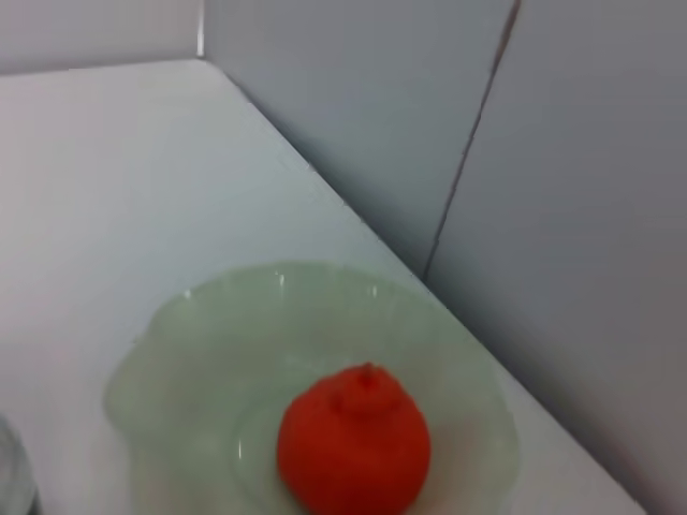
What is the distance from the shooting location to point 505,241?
0.48 metres

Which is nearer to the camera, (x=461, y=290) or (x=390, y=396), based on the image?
(x=390, y=396)

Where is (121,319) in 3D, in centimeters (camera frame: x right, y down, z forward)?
(-15.4, 4.1, 44.0)

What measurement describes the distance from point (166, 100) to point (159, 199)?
16.9 cm

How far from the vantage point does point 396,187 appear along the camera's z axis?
56.3 centimetres

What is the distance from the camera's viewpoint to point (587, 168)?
1.331ft

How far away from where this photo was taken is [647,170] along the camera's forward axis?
37.3 cm

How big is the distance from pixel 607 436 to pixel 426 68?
294mm

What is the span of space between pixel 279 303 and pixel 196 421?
8.9 centimetres

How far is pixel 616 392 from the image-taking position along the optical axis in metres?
0.43

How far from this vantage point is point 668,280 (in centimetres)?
38.0

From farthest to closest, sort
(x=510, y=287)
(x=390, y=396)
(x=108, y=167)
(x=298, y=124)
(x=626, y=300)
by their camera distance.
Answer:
(x=298, y=124) → (x=108, y=167) → (x=510, y=287) → (x=626, y=300) → (x=390, y=396)

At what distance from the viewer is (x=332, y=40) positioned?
57.6 cm

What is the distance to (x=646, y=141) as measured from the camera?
36.9cm

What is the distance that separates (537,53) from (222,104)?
14.60 inches

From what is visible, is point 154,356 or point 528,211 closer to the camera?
point 154,356

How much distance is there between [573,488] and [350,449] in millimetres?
163

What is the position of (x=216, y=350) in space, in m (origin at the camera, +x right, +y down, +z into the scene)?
(-0.082, 0.056, 0.397)

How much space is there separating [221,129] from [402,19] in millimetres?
228

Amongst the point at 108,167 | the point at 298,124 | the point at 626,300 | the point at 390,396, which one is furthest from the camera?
the point at 298,124

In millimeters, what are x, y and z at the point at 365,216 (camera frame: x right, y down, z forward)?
(14, -40, 610)

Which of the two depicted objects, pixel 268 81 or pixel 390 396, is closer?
pixel 390 396

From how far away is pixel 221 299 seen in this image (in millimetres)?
397
